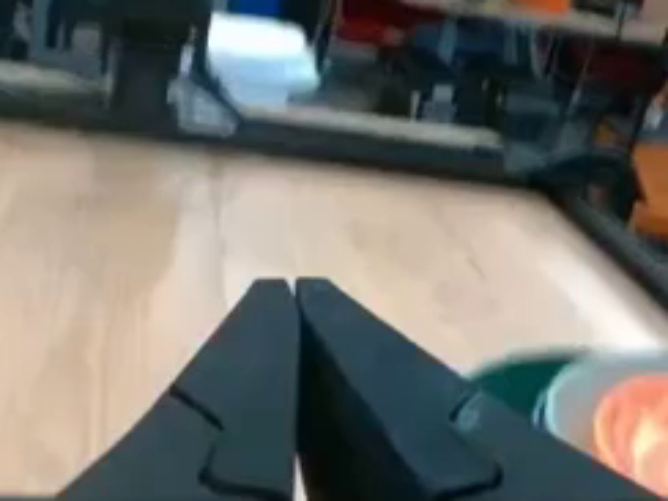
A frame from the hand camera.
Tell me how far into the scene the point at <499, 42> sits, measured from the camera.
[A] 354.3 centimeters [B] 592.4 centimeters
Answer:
[A] 354.3 centimeters
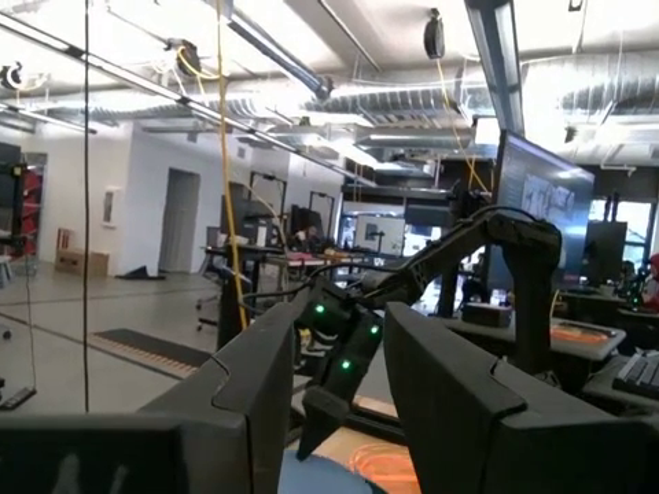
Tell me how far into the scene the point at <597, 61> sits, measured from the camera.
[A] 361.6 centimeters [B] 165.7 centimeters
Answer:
[A] 361.6 centimeters
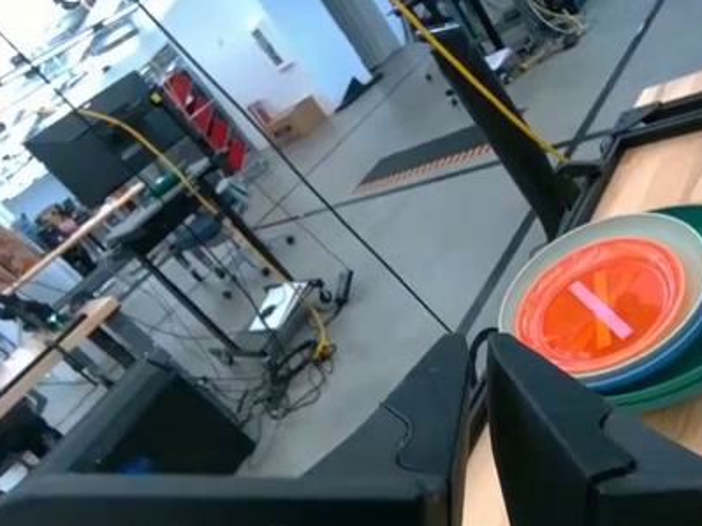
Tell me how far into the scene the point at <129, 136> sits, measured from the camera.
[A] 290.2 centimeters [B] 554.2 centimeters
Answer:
[A] 290.2 centimeters
